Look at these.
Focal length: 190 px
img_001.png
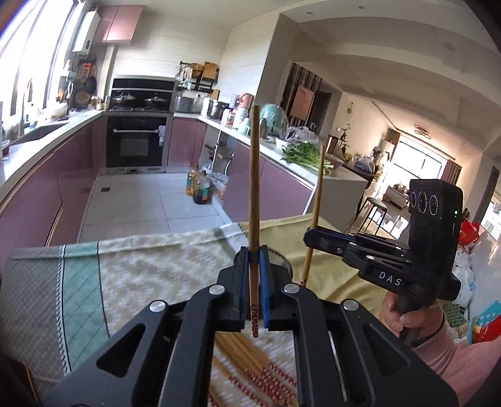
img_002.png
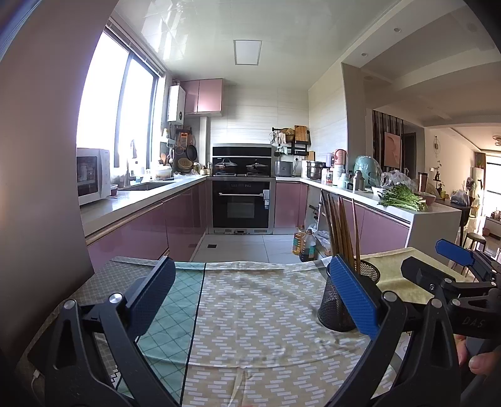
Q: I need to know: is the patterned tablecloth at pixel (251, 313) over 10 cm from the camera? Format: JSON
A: {"result": true}
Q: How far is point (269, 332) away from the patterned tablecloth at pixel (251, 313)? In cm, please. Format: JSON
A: {"result_cm": 6}
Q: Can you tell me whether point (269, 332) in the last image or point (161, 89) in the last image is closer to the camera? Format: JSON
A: {"result": "point (269, 332) in the last image"}
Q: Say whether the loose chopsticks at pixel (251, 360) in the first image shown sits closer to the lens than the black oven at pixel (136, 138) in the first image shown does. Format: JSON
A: {"result": true}
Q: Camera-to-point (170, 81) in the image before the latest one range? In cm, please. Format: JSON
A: {"result_cm": 210}
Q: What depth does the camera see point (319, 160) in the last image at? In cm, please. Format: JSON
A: {"result_cm": 259}
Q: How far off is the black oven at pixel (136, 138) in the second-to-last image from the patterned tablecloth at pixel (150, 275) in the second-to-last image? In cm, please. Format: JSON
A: {"result_cm": 221}
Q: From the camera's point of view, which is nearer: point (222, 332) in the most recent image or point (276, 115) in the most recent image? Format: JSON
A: {"result": "point (222, 332) in the most recent image"}
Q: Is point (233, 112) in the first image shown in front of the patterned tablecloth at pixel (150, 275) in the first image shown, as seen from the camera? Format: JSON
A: {"result": false}
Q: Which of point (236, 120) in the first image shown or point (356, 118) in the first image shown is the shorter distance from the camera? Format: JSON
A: {"result": "point (236, 120) in the first image shown"}
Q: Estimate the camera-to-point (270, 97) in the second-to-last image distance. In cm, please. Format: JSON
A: {"result_cm": 184}
